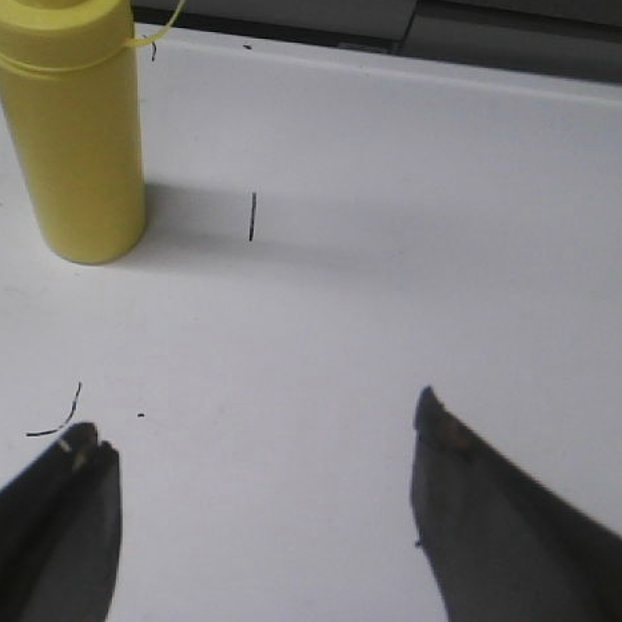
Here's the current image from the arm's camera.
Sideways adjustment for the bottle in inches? left: 3.0 inches
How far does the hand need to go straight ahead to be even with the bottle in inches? 6.6 inches
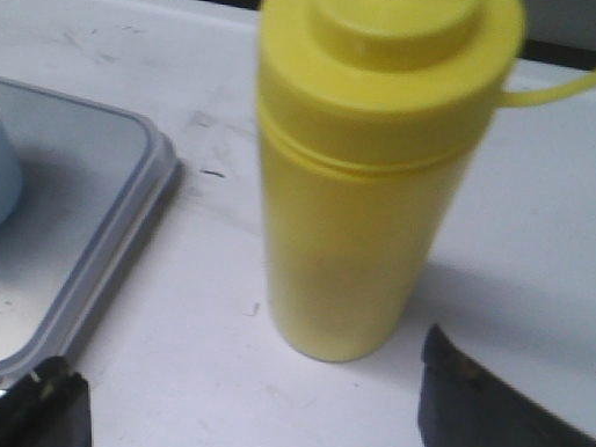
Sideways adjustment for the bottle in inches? right: 1.1 inches
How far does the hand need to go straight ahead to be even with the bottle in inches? 1.2 inches
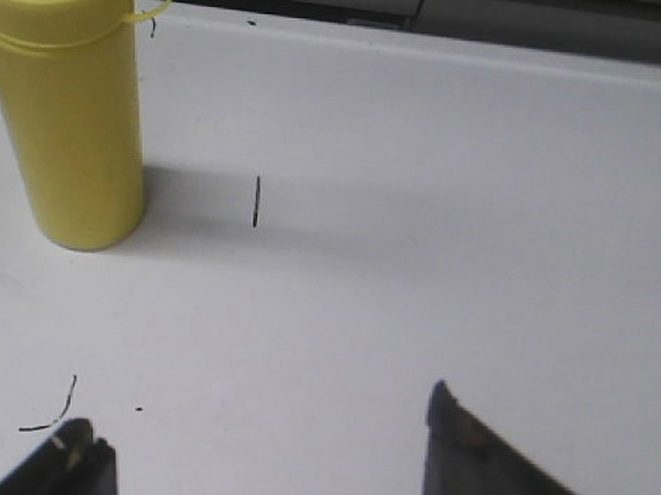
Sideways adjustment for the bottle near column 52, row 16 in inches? left: 3.0 inches
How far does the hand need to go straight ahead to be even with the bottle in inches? 6.7 inches
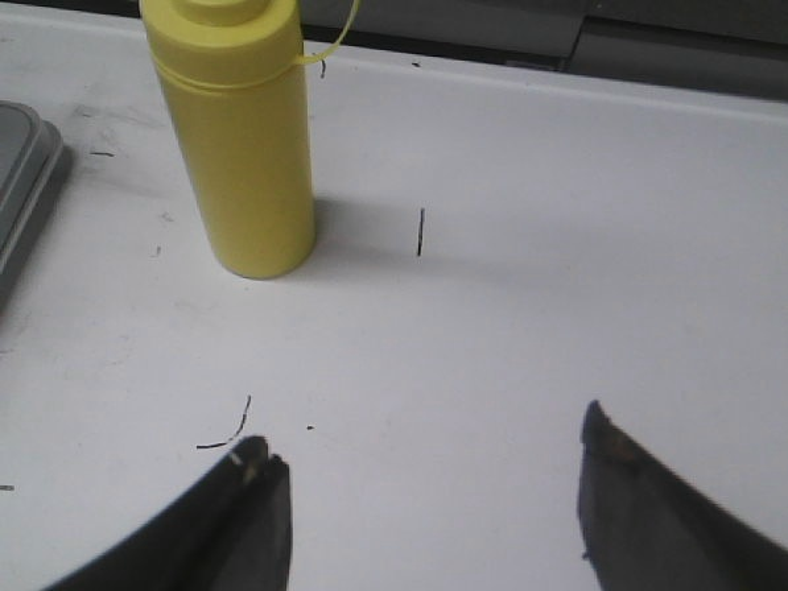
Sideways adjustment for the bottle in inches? left: 3.0 inches
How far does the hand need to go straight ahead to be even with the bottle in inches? 6.6 inches
